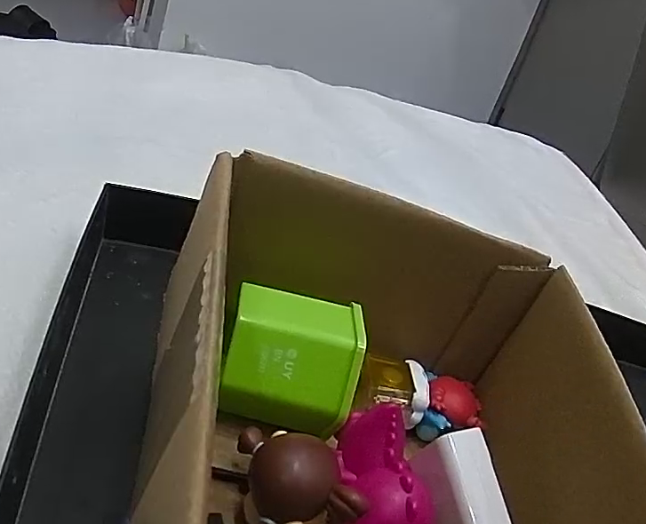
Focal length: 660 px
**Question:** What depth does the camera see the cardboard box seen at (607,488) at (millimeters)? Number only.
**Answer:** 204

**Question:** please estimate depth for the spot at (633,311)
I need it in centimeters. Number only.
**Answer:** 49.7

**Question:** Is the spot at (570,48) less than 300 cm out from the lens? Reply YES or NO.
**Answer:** YES

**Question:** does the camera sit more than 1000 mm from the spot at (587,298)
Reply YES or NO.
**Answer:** NO

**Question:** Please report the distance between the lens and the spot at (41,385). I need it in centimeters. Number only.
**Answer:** 23.1

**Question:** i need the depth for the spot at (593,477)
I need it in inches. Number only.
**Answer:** 8.4

